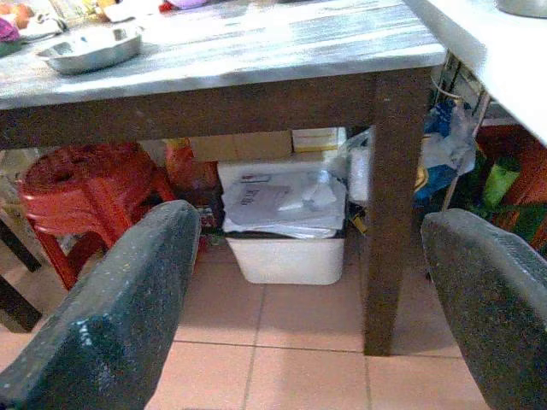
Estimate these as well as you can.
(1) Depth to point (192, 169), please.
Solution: about 1.145 metres
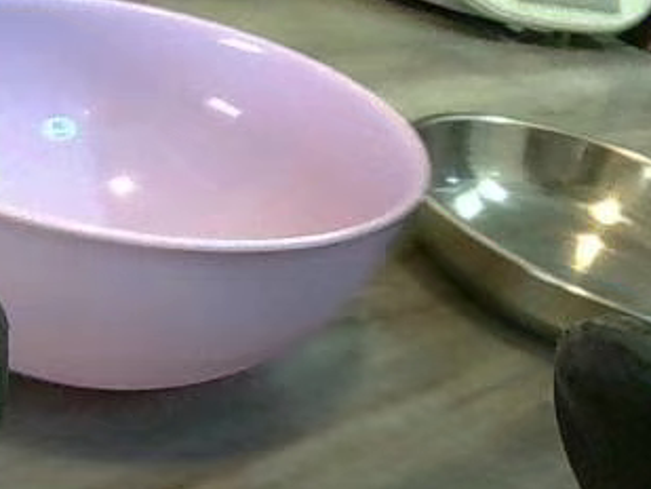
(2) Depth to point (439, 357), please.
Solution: about 0.262 metres
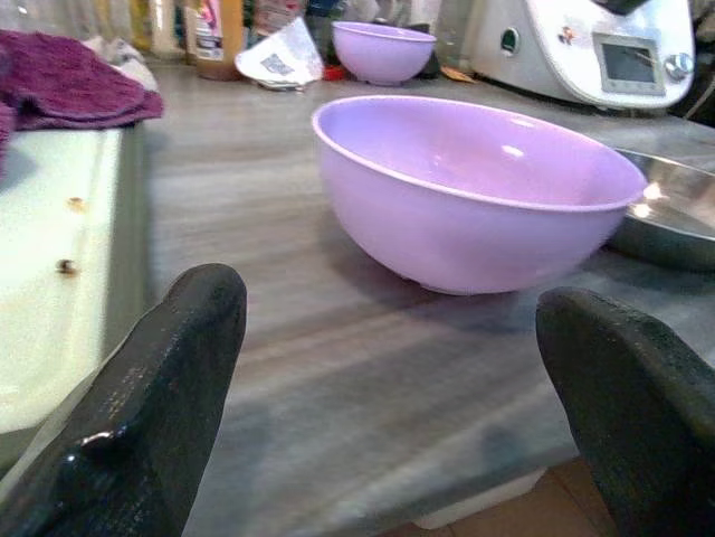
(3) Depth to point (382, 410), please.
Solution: about 0.155 metres
